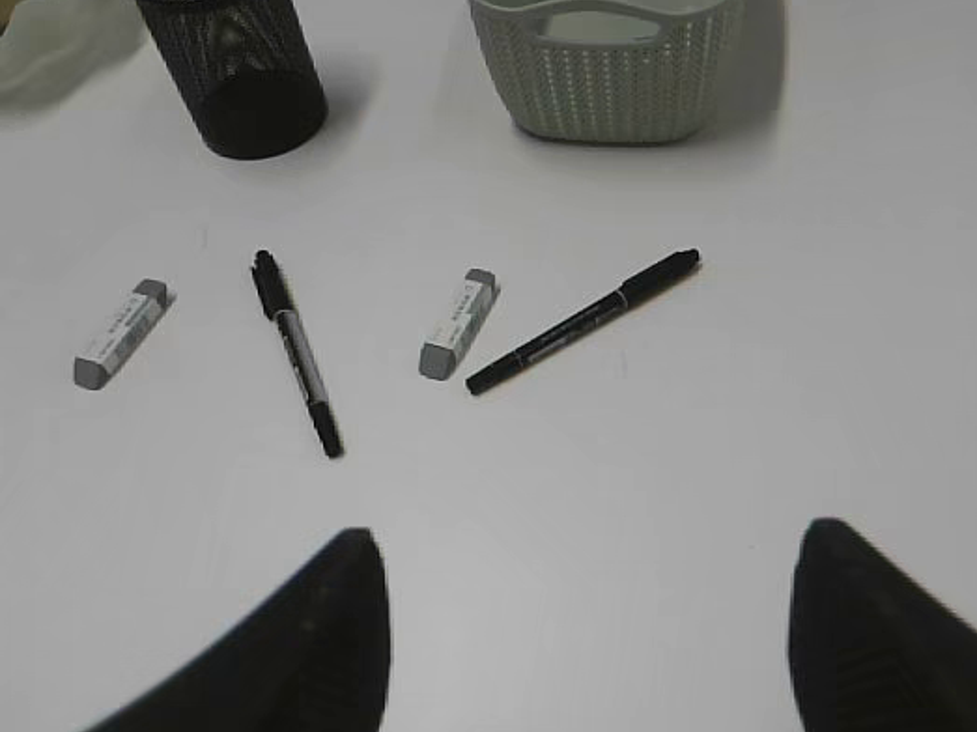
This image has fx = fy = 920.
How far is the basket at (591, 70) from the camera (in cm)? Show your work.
Real size: about 12.9 cm
Edges: (488, 67), (727, 67)
Apparent size = 727 - 488 = 239 px
Depth = focal length * real size / apparent size = 920 * 12.9 / 239 = 49.7 cm
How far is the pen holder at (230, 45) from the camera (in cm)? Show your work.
Real size: about 7.4 cm
Edges: (179, 85), (299, 29)
Apparent size = sqrt((299 - 179)^2 + (85 - 29)^2) = 132 px
Depth = focal length * real size / apparent size = 920 * 7.4 / 132 = 51.6 cm
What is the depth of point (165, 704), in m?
0.079
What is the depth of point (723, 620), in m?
0.360
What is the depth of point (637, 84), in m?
0.483
